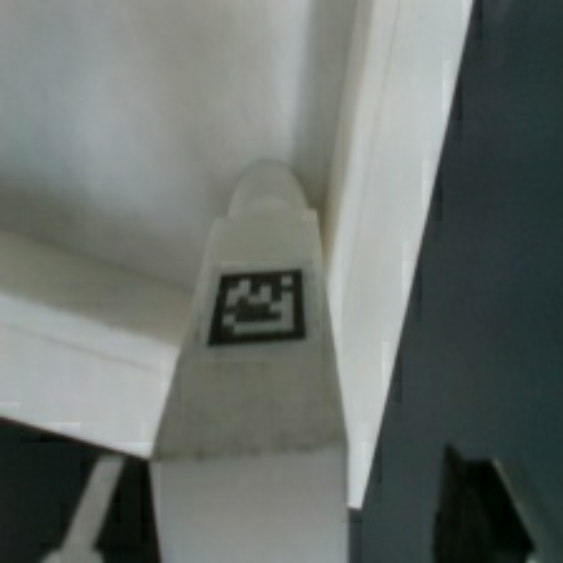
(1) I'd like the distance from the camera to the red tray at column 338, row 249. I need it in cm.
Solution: I don't see a red tray.
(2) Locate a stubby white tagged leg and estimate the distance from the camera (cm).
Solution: column 252, row 378, 7.4cm
